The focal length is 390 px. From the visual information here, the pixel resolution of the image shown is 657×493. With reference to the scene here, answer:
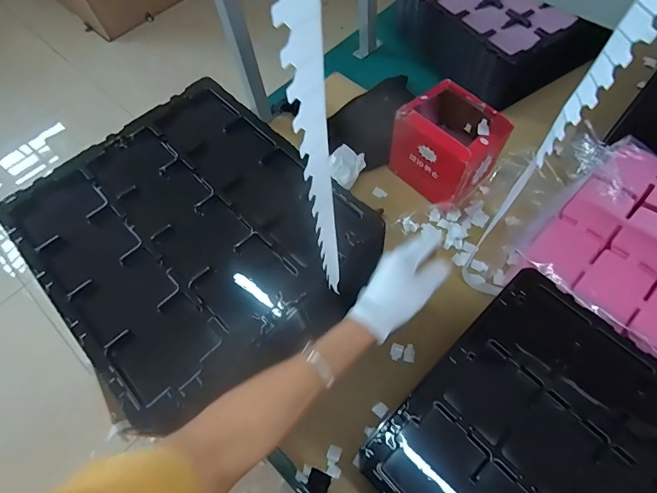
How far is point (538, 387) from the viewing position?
0.449 meters

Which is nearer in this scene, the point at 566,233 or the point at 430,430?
the point at 430,430

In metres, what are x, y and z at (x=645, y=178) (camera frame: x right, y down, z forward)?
(0.479, -0.102, 0.572)

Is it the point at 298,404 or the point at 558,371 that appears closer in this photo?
the point at 298,404

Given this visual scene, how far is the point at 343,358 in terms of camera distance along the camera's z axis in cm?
41.4

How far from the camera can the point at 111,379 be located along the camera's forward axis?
40.2cm

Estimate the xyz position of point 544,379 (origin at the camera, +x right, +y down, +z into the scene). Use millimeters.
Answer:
(256, 158, 454)

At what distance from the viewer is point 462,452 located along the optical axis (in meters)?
0.435

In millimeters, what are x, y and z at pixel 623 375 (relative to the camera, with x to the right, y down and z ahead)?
(341, 150, 439)

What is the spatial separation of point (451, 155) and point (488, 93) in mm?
237

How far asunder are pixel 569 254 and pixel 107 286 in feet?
1.980

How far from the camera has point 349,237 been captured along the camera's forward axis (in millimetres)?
454

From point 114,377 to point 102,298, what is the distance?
0.093 metres

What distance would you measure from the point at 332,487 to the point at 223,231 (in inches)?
14.75

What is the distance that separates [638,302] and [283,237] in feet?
1.555

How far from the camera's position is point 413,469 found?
1.389ft

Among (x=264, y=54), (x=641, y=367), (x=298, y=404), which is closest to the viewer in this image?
(x=298, y=404)

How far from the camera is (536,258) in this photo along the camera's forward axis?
55.4 centimetres

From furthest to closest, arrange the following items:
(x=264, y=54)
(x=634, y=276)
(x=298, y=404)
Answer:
(x=264, y=54) → (x=634, y=276) → (x=298, y=404)

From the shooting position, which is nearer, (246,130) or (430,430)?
(430,430)

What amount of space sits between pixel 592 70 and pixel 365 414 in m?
0.499

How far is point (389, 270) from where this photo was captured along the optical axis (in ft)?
1.427

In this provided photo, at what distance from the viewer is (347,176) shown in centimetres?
70.7
